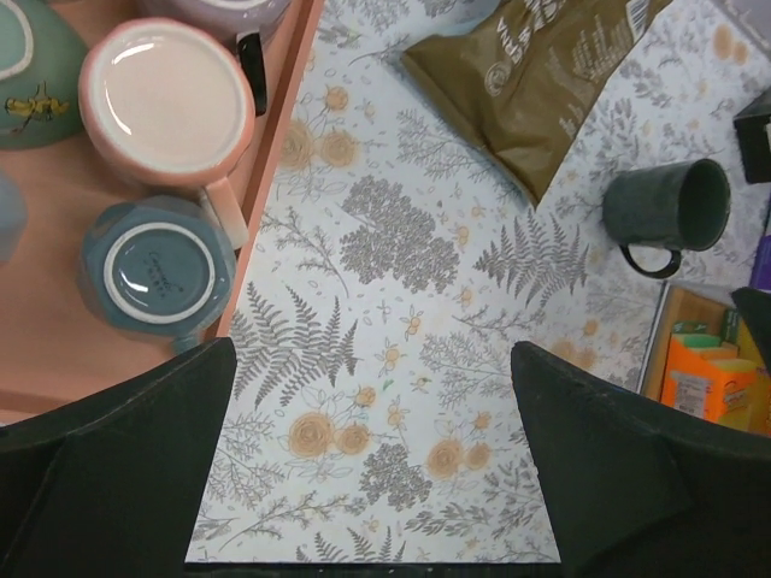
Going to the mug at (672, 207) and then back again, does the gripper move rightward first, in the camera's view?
Yes
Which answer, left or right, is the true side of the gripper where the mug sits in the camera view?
Right
